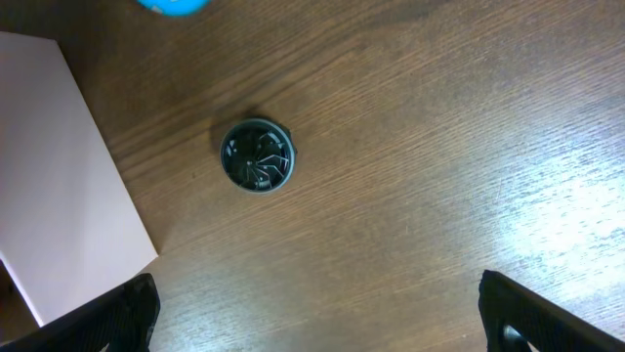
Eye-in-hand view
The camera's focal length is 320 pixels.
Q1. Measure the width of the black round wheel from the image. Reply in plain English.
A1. 2.1 in wide.

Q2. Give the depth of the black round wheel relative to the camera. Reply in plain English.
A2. Its depth is about 8.5 in.

